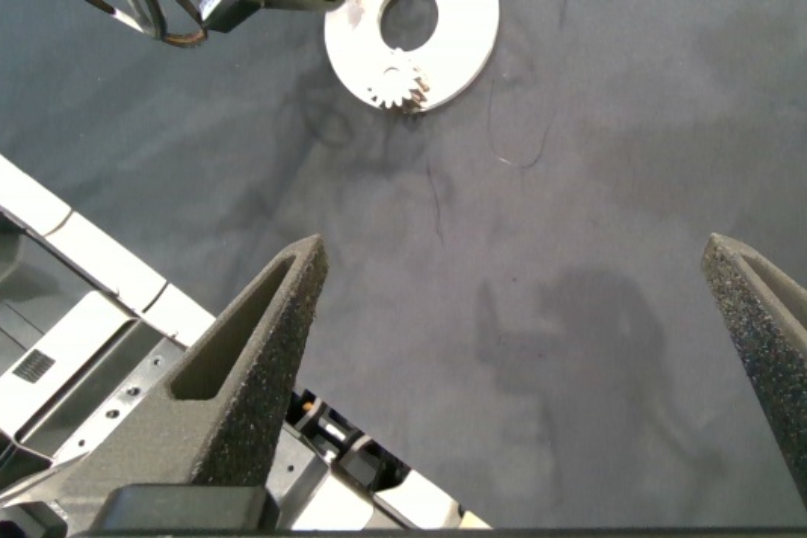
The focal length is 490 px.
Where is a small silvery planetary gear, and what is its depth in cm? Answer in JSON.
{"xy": [399, 88], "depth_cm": 35.7}
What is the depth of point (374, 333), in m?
0.386
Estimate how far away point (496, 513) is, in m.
0.365
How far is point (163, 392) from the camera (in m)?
0.079
